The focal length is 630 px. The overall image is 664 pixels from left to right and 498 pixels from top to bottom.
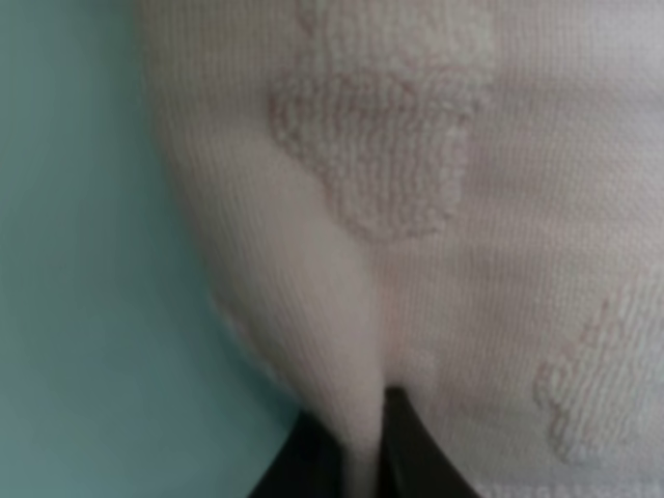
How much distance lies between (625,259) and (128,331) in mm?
84

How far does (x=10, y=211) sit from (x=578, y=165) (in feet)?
0.295

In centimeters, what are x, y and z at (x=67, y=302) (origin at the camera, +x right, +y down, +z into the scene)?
(-4.6, 0.9, 11.1)

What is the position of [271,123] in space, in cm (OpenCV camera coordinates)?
(-0.9, -1.8, 9.2)

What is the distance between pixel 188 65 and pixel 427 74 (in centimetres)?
3.4

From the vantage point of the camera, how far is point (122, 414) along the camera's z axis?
0.120 metres

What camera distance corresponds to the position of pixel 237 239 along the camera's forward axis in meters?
0.094

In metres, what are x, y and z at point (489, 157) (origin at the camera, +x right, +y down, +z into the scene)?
(0.023, -0.014, 0.094)

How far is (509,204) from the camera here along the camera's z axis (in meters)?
0.096

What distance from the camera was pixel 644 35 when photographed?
0.287 feet

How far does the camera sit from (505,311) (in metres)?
0.101

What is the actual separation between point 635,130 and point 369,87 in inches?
1.53

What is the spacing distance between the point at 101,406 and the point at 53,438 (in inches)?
0.49

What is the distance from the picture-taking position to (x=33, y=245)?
10.7 centimetres

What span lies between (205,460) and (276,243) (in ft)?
0.175

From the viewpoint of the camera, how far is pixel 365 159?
0.094 metres

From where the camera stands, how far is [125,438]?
122mm

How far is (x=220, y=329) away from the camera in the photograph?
112mm

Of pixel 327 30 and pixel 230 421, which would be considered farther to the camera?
pixel 230 421
